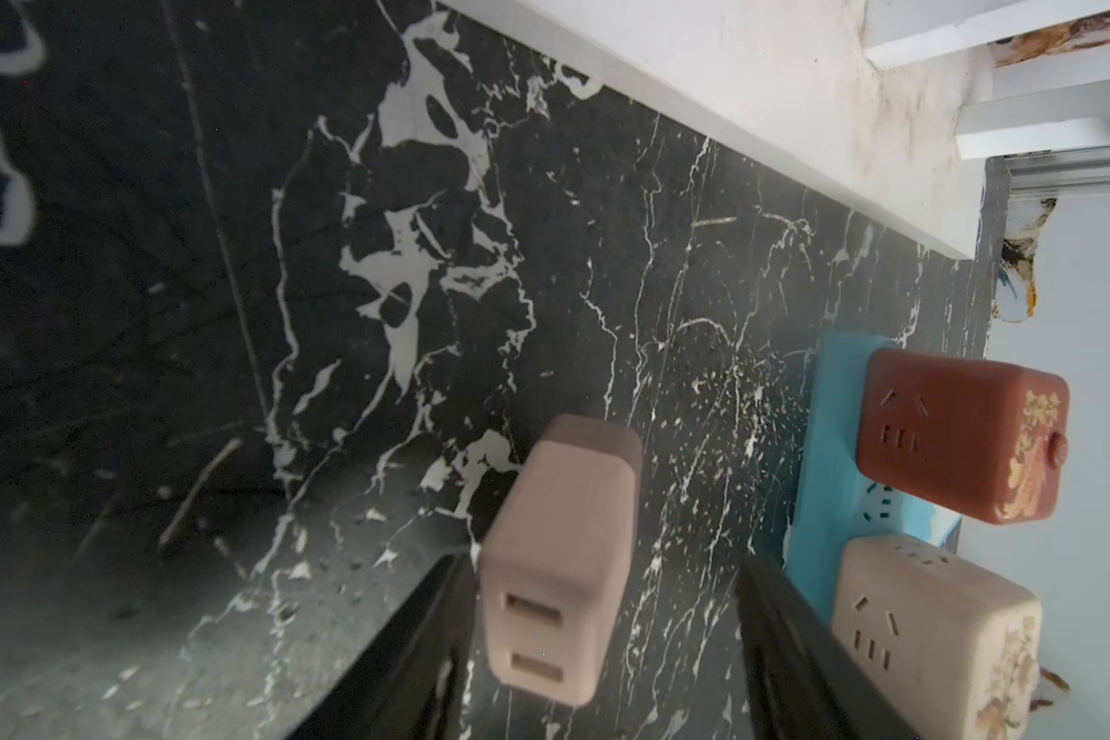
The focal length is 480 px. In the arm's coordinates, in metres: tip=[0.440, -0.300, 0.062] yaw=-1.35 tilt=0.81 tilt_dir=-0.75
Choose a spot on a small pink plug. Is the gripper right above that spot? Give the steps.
Small pink plug: pixel (559, 558)
Where the gripper would land: (610, 581)
Offset right in the picture ≈ -0.012 m
Offset up in the picture ≈ 0.009 m
Picture right, in the arm's axes = (cos(yaw), sin(yaw)) = (cos(-1.35), sin(-1.35)) = (0.219, -0.976)
Picture up, in the arm's axes = (-sin(yaw), cos(yaw)) = (0.976, 0.219)
Move = offset right * picture right + offset up * picture up = -0.012 * (0.219, -0.976) + 0.009 * (0.976, 0.219) = (0.006, 0.014) m
New position = tip + move = (0.440, -0.300) + (0.006, 0.014) = (0.446, -0.286) m
Distance to move = sqrt(0.006^2 + 0.014^2) = 0.015 m
Lined up (within 0.02 m)? 0.015 < 0.02, so yes
